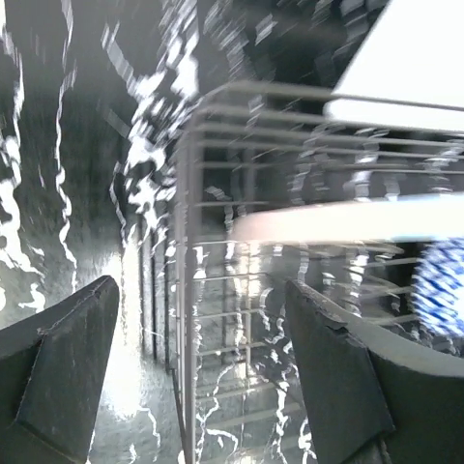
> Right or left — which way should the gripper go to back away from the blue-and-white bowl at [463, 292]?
left
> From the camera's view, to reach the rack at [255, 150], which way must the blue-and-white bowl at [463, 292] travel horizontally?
left
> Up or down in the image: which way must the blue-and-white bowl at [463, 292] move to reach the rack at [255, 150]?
up
